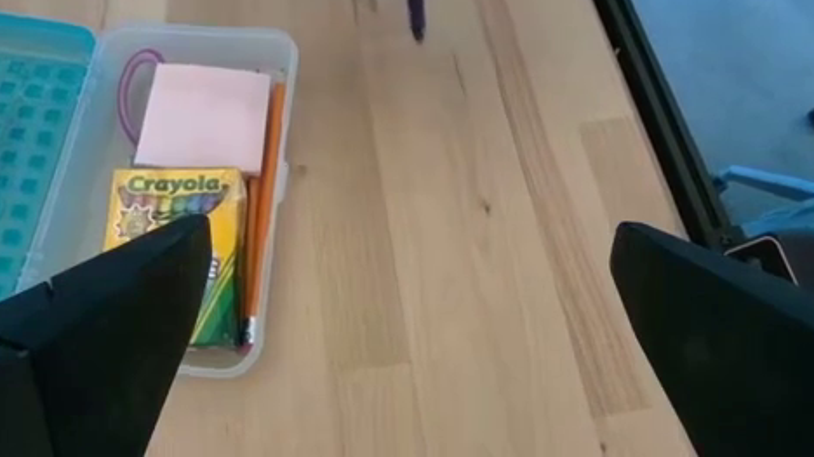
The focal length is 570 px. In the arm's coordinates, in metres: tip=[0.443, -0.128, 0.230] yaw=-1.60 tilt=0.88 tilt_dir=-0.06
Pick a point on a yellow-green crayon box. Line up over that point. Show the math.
Yellow-green crayon box: pixel (157, 195)
Where the gripper would land: (366, 396)
Error right in the picture ≈ -0.117 m
Error up in the picture ≈ 0.097 m
Picture right, in the arm's axes = (cos(yaw), sin(yaw)) = (cos(-1.60), sin(-1.60)) = (-0.029, -1.000)
Picture up, in the arm's axes = (-sin(yaw), cos(yaw)) = (1.000, -0.029)
Move = error right × picture right + error up × picture up = -0.117 × (-0.029, -1.000) + 0.097 × (1.000, -0.029) = (0.100, 0.114) m
Goal = tip + move = (0.443, -0.128) + (0.100, 0.114) = (0.543, -0.014) m
Distance to move = √(0.100² + 0.114²) = 0.152 m
Lined up before moving (within 0.02 m)? 0.152 ≥ 0.02, so no
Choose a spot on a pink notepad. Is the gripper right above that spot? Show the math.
Pink notepad: pixel (204, 125)
Where the gripper would land: (366, 396)
Error right in the picture ≈ -0.101 m
Error up in the picture ≈ 0.151 m
Picture right, in the arm's axes = (cos(yaw), sin(yaw)) = (cos(-1.60), sin(-1.60)) = (-0.029, -1.000)
Picture up, in the arm's axes = (-sin(yaw), cos(yaw)) = (1.000, -0.029)
Move = error right × picture right + error up × picture up = -0.101 × (-0.029, -1.000) + 0.151 × (1.000, -0.029) = (0.154, 0.097) m
Goal = tip + move = (0.443, -0.128) + (0.154, 0.097) = (0.597, -0.031) m
Distance to move = √(0.154² + 0.097²) = 0.182 m
Lined up (within 0.02 m)? 0.182 ≥ 0.02, so no
